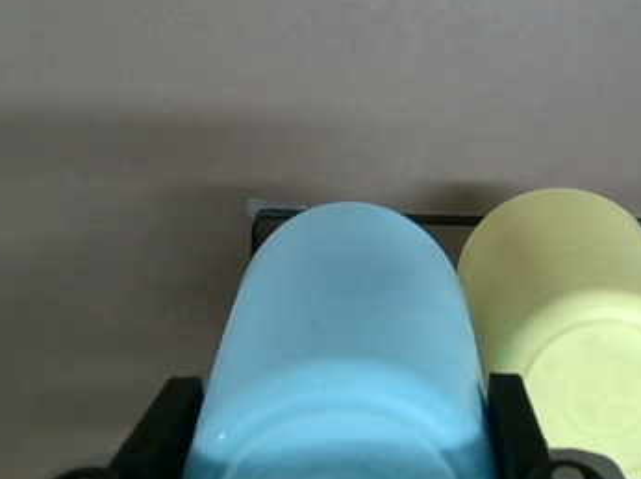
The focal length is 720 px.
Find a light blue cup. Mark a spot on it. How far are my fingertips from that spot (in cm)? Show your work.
Where the fingertips would meet: at (346, 406), depth ≈ 16.4 cm
Light blue cup: at (341, 459), depth ≈ 11.8 cm
Ahead = object depth - fingertip depth = 11.8 - 16.4 = -4.6 cm
Right of the fingertips ≈ 0.2 cm
Down from the fingertips ≈ -0.9 cm
Distance = √(ahead² + right² + down²) = √((-4.6)² + 0.2² + (-0.9)²) = 4.7 cm
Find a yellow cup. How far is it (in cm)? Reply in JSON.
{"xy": [577, 311], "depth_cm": 18.4}
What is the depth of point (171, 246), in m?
0.328
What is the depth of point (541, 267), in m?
0.206
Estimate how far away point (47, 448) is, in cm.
33.4
